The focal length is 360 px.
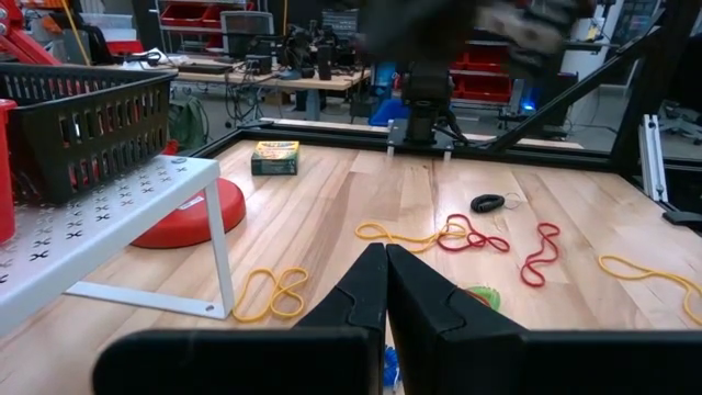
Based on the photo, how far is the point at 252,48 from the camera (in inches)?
102.86

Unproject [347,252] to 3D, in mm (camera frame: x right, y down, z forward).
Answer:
(-7, 57, 390)

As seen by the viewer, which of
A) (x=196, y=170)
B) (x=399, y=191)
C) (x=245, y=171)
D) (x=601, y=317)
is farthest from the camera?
(x=245, y=171)

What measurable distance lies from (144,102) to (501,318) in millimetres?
221

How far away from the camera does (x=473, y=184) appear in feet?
1.860

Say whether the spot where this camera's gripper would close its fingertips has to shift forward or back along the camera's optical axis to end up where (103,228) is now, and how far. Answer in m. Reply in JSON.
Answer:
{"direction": "forward", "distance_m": 0.053}

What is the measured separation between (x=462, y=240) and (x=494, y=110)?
3.615 meters

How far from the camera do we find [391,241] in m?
0.411

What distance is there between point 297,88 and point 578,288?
1799mm

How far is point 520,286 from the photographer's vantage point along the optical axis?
1.138 ft

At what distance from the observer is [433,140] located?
68.5 centimetres

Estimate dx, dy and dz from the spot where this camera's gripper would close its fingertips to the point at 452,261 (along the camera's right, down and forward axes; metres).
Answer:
(0.096, 0.046, 0.272)

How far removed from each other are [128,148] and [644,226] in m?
0.579

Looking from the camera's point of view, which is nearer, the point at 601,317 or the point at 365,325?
the point at 365,325

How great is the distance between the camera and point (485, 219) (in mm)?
464

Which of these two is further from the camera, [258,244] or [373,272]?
[258,244]

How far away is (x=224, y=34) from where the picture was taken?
124.68 inches

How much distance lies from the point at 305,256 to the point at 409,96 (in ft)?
1.253

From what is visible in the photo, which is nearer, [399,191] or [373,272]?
[373,272]

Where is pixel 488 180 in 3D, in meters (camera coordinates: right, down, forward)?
(0.221, -0.033, 0.583)

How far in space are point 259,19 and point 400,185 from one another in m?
3.149

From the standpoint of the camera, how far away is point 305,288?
0.335 m

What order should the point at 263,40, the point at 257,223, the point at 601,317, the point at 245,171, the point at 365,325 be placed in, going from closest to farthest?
the point at 365,325 < the point at 601,317 < the point at 257,223 < the point at 245,171 < the point at 263,40

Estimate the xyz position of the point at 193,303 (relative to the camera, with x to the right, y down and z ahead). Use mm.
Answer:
(-141, 90, 310)

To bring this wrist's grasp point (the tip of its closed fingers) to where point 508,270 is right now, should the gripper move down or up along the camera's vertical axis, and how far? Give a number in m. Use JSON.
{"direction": "down", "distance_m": 0.054}

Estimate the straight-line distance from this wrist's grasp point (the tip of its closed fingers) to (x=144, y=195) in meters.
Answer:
0.152

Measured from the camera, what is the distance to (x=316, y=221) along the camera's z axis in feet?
1.477
